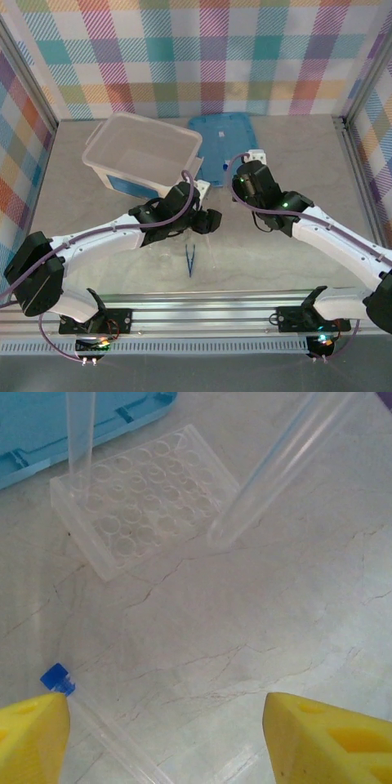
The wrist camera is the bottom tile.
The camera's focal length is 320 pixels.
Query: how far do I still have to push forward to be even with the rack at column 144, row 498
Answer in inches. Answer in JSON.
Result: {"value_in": 8.3}
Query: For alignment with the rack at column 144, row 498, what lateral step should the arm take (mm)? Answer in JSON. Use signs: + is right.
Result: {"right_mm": -17}
